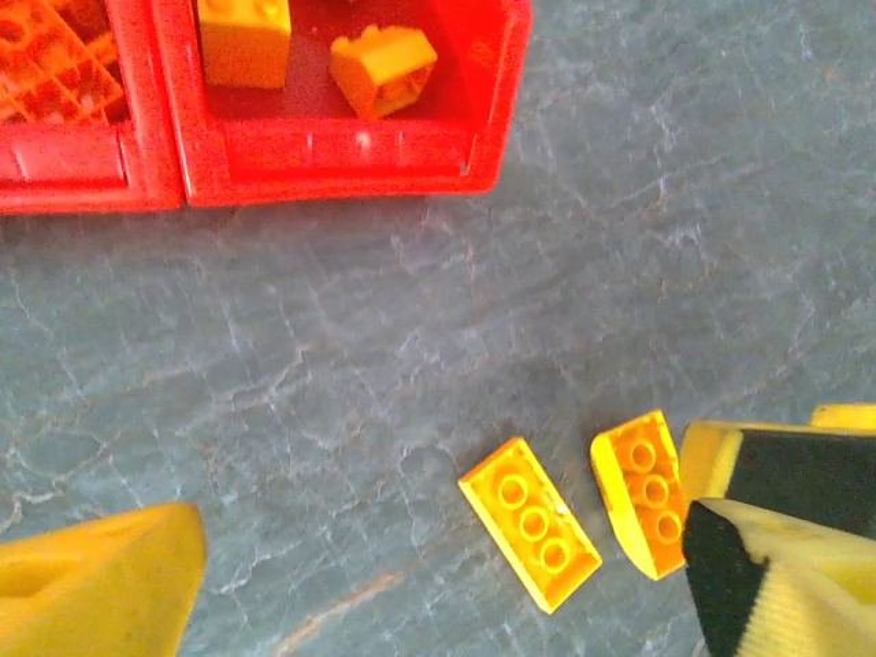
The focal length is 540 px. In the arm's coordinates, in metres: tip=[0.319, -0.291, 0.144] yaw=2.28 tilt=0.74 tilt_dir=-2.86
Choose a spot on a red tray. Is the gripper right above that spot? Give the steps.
Red tray: at (253, 147)
Where the gripper would land: (326, 483)
Gap right in the image ≈ -0.036 m
Gap up in the image ≈ 0.114 m
Image right, in the arm's axes = (cos(yaw), sin(yaw)) = (cos(2.28), sin(2.28)) = (-0.651, 0.759)
Image up, in the arm's axes = (-sin(yaw), cos(yaw)) = (-0.759, -0.651)
Move = gap right × image right + gap up × image up = -0.036 × (-0.651, 0.759) + 0.114 × (-0.759, -0.651) = (-0.063, -0.102) m
New position = tip + move = (0.319, -0.291) + (-0.063, -0.102) = (0.256, -0.393) m
Length of the move = √((-0.063)² + (-0.102)²) = 0.120 m
Lined up (within 0.02 m)? 0.120 ≥ 0.02, so no
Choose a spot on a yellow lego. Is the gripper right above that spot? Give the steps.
Yellow lego: at (534, 527)
Where the gripper would land: (326, 483)
Gap right in the image ≈ 0.084 m
Gap up in the image ≈ -0.021 m
Image right, in the arm's axes = (cos(yaw), sin(yaw)) = (cos(2.28), sin(2.28)) = (-0.651, 0.759)
Image up, in the arm's axes = (-sin(yaw), cos(yaw)) = (-0.759, -0.651)
Move = gap right × image right + gap up × image up = 0.084 × (-0.651, 0.759) + (-0.021) × (-0.759, -0.651) = (-0.039, 0.077) m
New position = tip + move = (0.319, -0.291) + (-0.039, 0.077) = (0.280, -0.214) m
Length of the move = √((-0.039)² + 0.077²) = 0.086 m
Lined up (within 0.02 m)? 0.086 ≥ 0.02, so no
